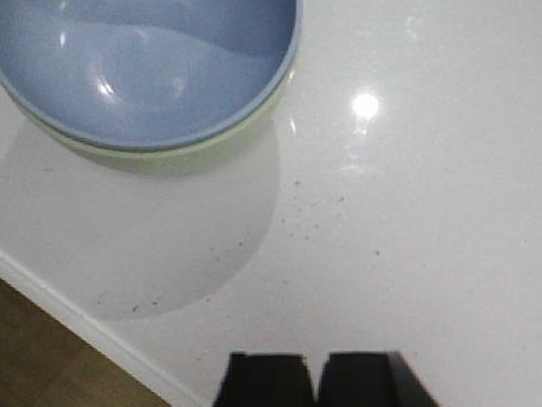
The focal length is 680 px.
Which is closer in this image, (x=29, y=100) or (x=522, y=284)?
(x=29, y=100)

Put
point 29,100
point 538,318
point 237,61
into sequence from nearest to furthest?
1. point 29,100
2. point 538,318
3. point 237,61

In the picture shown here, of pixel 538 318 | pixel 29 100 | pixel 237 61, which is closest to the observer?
pixel 29 100

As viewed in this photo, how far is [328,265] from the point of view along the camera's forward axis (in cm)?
32.2

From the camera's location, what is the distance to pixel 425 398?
0.320 feet

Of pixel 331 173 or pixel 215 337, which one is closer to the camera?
pixel 215 337

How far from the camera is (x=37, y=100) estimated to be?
29.9 centimetres

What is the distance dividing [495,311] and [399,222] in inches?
2.42

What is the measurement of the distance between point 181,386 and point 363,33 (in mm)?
212

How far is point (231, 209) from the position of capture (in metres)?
0.335

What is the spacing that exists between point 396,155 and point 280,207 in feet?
0.219

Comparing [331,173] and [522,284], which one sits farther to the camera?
[331,173]

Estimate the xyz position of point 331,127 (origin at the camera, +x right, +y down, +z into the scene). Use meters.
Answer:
(0.032, -0.040, 0.354)

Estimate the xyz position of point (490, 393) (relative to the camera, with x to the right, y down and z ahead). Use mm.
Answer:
(98, 85, 297)

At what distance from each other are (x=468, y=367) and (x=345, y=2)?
21.2cm

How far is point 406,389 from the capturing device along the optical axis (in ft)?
0.327

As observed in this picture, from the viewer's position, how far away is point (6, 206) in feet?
1.104

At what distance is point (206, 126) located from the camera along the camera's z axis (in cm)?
32.8

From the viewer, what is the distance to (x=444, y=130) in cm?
35.3

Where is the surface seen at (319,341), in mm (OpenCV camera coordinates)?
(22, 63, 307)

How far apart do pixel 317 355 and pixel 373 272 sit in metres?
0.048

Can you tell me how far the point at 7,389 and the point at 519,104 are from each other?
92.5 cm

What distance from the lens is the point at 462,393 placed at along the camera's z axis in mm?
297
